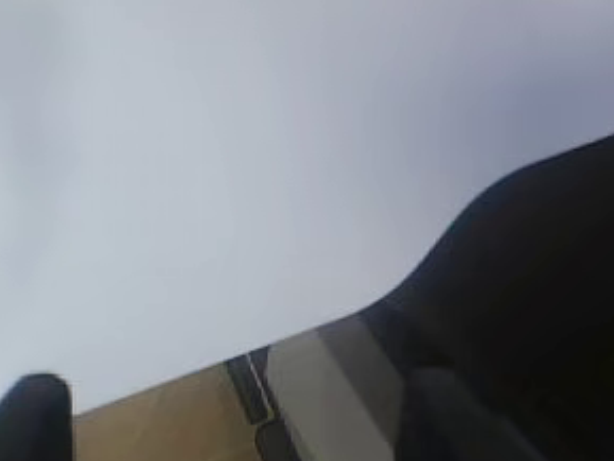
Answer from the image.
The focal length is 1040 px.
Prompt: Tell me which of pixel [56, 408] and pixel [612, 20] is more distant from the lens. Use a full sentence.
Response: For pixel [56, 408] versus pixel [612, 20], the deeper object is pixel [612, 20].

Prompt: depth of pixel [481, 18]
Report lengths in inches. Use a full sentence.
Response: Pixel [481, 18] lies at roughly 11.7 in from the camera.

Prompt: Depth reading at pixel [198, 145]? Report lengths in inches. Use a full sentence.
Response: Along the camera's viewing axis, pixel [198, 145] is 11.6 in out.

